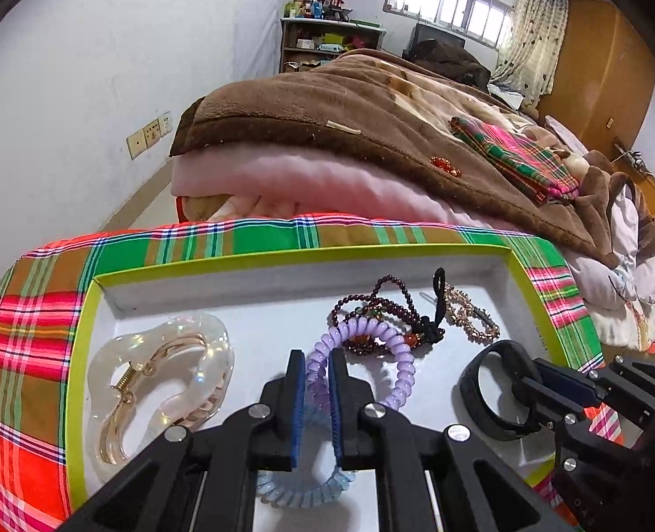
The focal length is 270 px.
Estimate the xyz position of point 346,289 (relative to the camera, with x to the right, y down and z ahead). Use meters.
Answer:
(0.012, 0.014, 0.164)

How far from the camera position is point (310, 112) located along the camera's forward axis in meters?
0.294

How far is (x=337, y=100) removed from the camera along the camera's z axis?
33.4 centimetres

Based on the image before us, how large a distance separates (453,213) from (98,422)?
0.378 m

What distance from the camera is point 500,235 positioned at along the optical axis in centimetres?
23.5

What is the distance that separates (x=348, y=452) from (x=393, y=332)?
0.073m

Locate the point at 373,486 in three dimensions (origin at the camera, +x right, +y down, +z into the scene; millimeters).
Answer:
(23, 104, 97)

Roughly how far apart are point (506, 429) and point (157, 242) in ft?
0.831

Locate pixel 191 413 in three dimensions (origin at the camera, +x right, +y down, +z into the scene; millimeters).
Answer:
(-51, 55, 83)

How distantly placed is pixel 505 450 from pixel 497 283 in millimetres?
122

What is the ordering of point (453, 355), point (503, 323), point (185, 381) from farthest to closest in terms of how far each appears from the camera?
point (503, 323)
point (453, 355)
point (185, 381)

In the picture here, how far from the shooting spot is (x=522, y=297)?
0.529 ft

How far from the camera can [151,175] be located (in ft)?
2.883

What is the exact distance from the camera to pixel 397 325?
0.497ft

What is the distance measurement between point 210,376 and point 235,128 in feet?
0.928

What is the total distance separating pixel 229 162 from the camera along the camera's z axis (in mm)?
288

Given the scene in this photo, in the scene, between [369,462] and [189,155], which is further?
[189,155]

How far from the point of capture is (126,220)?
805 millimetres

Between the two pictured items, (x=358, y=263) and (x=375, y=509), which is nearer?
(x=375, y=509)

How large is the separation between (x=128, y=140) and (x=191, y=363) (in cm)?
97.9

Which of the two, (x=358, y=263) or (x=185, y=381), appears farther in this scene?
(x=358, y=263)

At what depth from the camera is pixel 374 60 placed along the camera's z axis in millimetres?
729

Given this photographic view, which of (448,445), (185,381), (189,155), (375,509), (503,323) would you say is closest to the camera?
(448,445)
